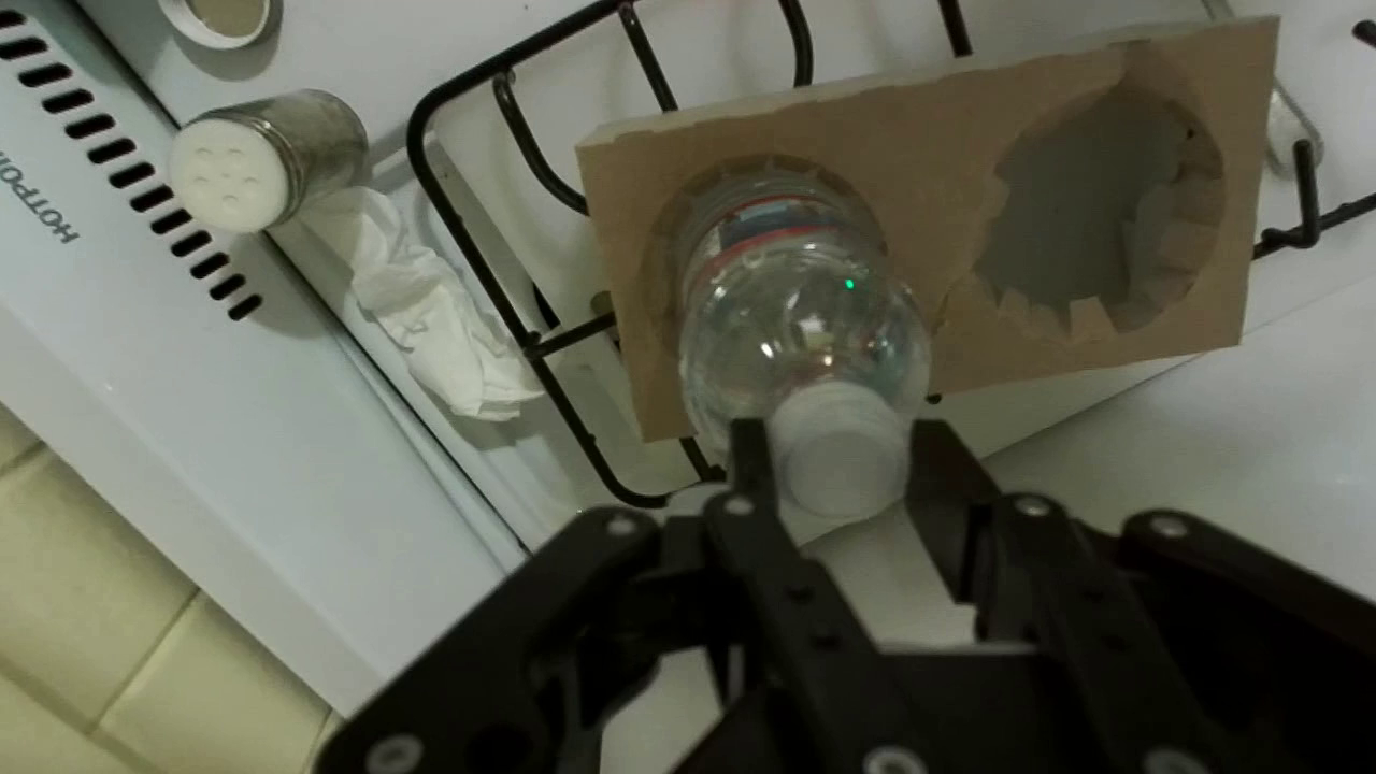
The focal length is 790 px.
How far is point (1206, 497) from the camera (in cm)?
36.0
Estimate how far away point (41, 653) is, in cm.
27.1
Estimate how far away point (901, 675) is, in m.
0.091
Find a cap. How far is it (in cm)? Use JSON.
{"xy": [839, 431], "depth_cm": 15.5}
